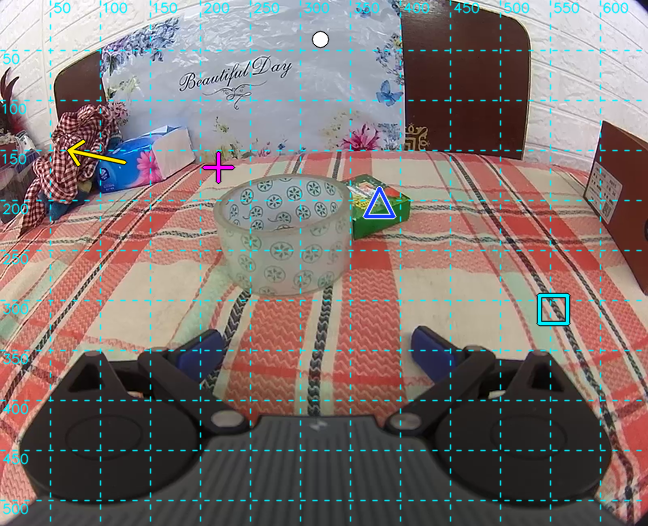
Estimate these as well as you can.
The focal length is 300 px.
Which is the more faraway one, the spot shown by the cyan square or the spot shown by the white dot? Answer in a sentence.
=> Of the spot shown by the cyan square and the spot shown by the white dot, the camera is farther from the spot shown by the white dot.
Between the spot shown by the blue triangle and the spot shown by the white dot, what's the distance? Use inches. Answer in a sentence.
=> A straight line from the spot shown by the blue triangle to the spot shown by the white dot would be 10.6 in long.
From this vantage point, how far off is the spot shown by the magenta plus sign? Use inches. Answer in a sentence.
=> The depth of the spot shown by the magenta plus sign is 14.9 in.
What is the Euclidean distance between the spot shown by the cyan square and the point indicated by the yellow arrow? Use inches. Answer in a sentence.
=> The real-world distance between the spot shown by the cyan square and the point indicated by the yellow arrow is approximately 21.5 in.
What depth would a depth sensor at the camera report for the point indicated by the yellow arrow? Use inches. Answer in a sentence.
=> The camera depth at the point indicated by the yellow arrow is 11.5 in.
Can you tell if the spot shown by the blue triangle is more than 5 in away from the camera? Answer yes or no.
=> yes
